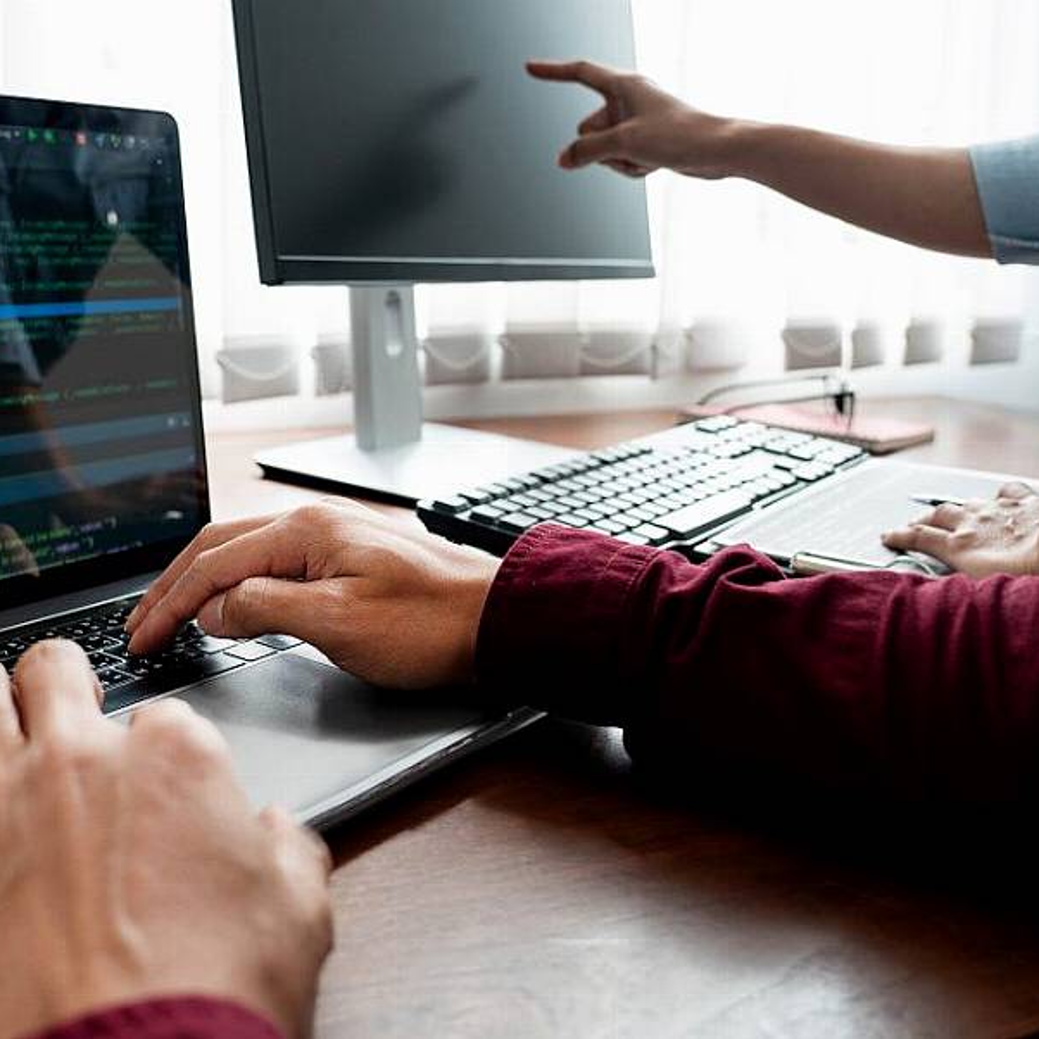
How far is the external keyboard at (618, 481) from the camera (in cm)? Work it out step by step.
Endpoints: (417, 511), (867, 455)
True span ≈ 33.2 cm
Span in the image = √((867 - 417)² + (511 - 455)²) = 453 px
Focal length ≈ 1270 px
Depth = focal length · true span / span in the image = 1270 · 33.2 / 453 = 93.1 cm
